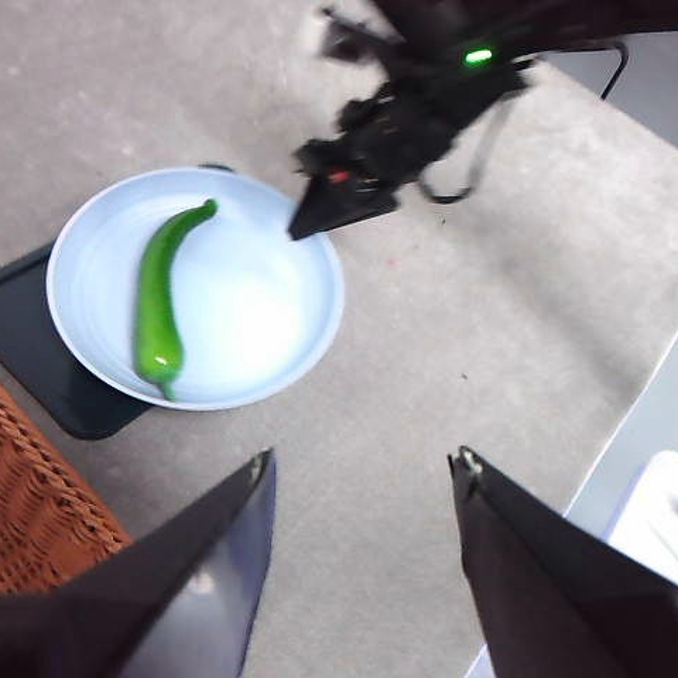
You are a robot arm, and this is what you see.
Query: Hooking the green pepper at (156, 346) and towing it rightward across the picture would take it which way, toward the centre or away from the centre?
Result: toward the centre
Query: To push the wicker basket at (24, 526) off the nearer of the photo's left and right edges, which side of it do I poke, right or left?
Result: right
